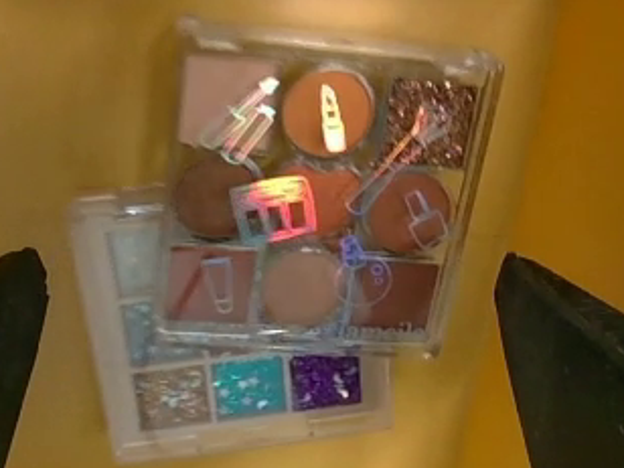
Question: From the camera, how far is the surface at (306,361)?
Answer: Approximately 20.2 cm.

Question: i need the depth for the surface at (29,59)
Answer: Approximately 16.9 cm.

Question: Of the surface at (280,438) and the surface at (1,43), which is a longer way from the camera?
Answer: The surface at (280,438).

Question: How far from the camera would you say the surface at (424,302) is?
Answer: Approximately 19.5 cm.

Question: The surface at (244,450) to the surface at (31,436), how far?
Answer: Approximately 5.6 cm.

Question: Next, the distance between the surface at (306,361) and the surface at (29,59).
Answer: Approximately 9.7 cm.

